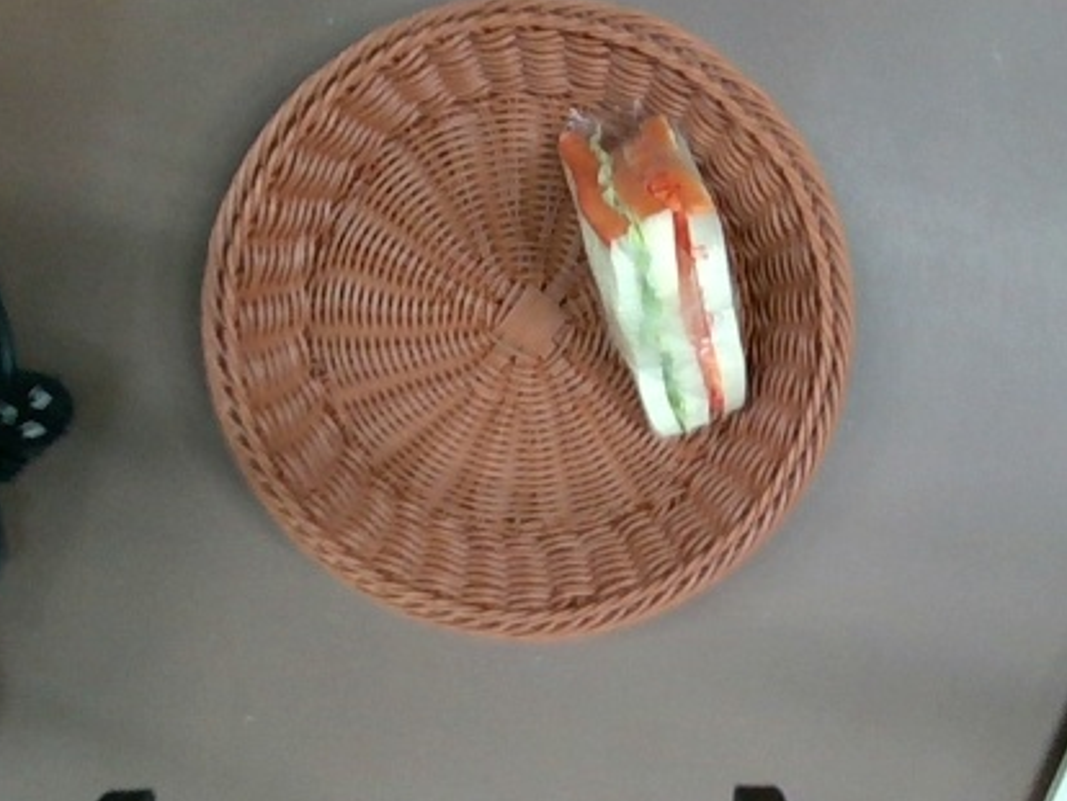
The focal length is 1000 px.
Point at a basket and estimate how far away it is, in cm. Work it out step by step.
Location: (400, 390)
Endpoints: (202, 316), (851, 316)
Apparent size = 851 - 202 = 649 px
Actual size: about 29.2 cm
Distance from the camera = focal length * actual size / apparent size = 1000 * 29.2 / 649 = 45.0 cm
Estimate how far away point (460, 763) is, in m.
0.544
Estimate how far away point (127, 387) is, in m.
0.494
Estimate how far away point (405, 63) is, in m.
0.431
